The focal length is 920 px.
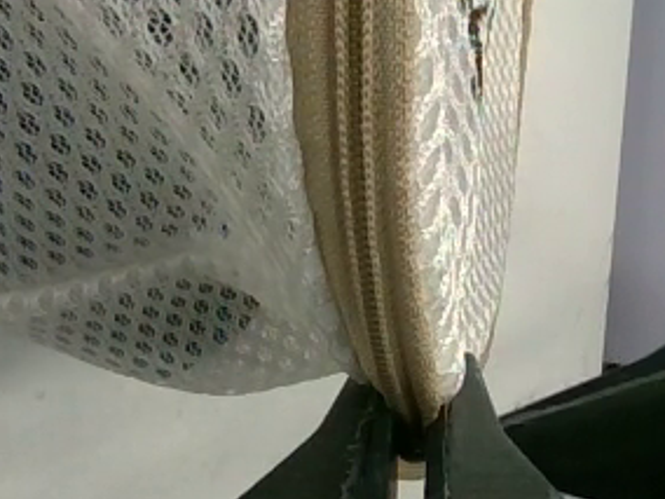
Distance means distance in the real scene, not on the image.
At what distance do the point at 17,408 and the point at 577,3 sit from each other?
46.0cm

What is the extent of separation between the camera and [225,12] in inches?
4.58

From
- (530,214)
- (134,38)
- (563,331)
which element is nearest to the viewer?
(134,38)

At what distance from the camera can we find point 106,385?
0.889ft

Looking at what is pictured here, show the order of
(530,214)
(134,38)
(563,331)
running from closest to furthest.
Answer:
(134,38) → (530,214) → (563,331)

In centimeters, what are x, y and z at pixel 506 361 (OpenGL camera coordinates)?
(10.5, -6.8, -54.5)

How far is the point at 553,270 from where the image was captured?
1.975 feet

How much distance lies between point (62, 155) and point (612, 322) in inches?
27.85

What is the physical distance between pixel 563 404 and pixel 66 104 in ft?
0.372

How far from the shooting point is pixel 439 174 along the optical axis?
0.369 ft

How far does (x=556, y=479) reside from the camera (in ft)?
0.659

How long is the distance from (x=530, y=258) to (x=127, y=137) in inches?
17.94

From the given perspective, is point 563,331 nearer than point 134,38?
No

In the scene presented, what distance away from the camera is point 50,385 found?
255mm

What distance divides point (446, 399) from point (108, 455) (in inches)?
7.04

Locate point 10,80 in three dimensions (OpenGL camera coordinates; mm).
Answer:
(-44, 24, -135)

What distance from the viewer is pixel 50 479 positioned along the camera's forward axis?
258mm

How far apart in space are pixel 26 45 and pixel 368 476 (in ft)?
0.249

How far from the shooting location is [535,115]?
53.5 centimetres

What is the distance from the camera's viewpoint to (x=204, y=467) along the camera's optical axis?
0.313 metres

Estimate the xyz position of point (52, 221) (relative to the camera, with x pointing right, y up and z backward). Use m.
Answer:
(-0.042, 0.004, -0.149)
